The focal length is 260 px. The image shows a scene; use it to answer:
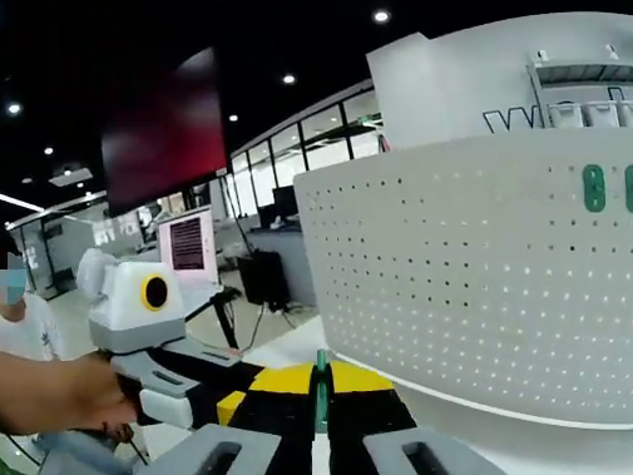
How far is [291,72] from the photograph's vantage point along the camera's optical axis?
3.254 metres

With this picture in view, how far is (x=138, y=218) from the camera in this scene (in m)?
4.356

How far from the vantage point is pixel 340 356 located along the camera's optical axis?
0.510 m

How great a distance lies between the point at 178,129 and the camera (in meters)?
0.581

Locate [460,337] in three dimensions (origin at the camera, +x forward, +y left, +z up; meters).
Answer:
(0.293, -0.188, -0.131)

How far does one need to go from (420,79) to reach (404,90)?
0.221m

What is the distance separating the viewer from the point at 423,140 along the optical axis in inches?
93.29

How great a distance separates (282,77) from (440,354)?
144.41 inches

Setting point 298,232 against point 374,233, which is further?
point 298,232

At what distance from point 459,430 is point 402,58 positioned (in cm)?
297.1

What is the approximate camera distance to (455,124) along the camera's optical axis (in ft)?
7.137

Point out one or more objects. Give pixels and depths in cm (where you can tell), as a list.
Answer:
- monitor (186, 243): 77.9 cm
- thin green hook assembly (320, 396)
- white pegboard mounting plate (493, 268): 24.5 cm

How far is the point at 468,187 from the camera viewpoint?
9.72 inches

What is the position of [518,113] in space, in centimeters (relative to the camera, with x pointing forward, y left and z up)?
(170.1, -183.5, 114.5)

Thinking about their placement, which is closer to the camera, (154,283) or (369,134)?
(154,283)

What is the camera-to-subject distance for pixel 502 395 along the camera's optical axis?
0.250 meters

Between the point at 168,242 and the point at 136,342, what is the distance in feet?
2.615

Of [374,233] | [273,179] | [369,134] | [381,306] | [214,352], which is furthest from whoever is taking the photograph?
[273,179]
